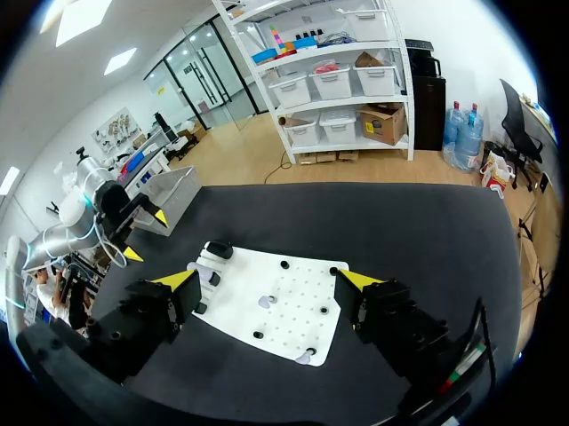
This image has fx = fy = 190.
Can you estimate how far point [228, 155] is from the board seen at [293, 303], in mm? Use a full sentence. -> distance from the board seen at [293, 303] to point [228, 155] is roughly 2574mm
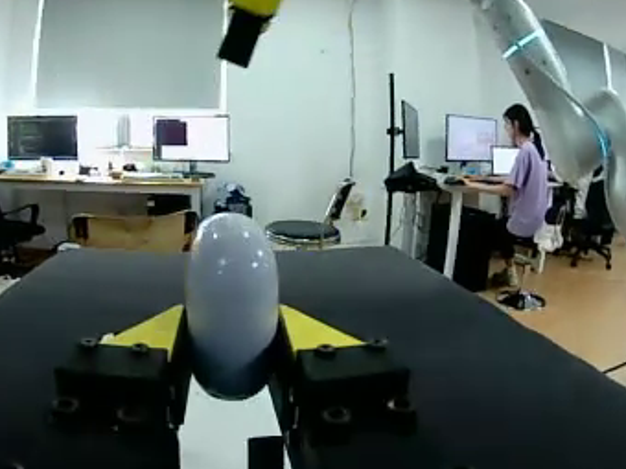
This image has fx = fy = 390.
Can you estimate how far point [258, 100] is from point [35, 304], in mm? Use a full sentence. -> distance from point [35, 304] to point [258, 100] is roughly 2433mm
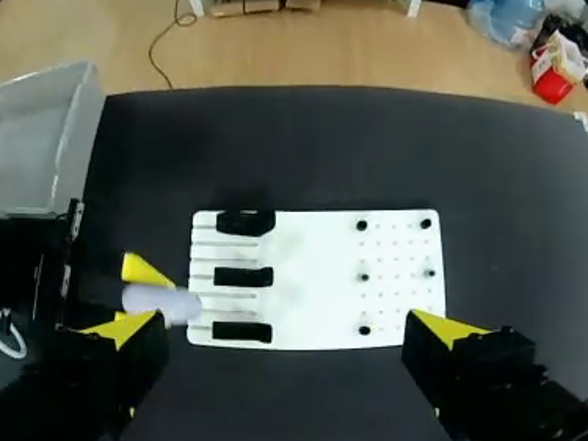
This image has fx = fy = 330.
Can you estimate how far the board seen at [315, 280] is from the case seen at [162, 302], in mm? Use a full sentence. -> distance from the case seen at [162, 302] to the board seen at [315, 280] is roughly 199mm
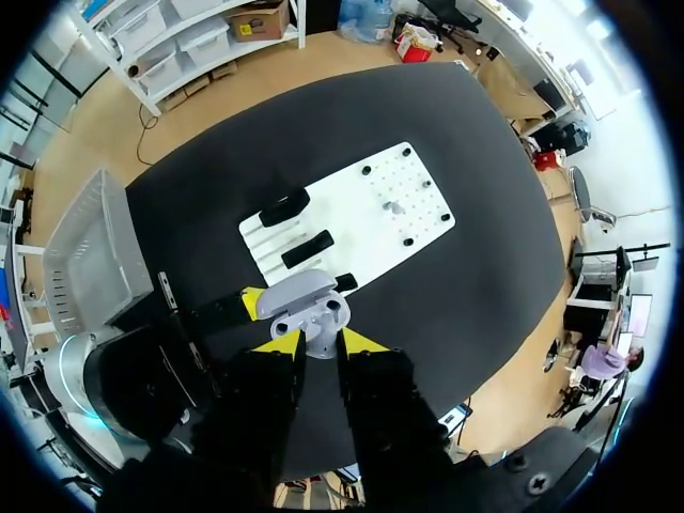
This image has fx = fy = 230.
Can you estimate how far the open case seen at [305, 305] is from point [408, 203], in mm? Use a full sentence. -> distance from point [408, 203] to the open case seen at [305, 305] is roughly 254mm
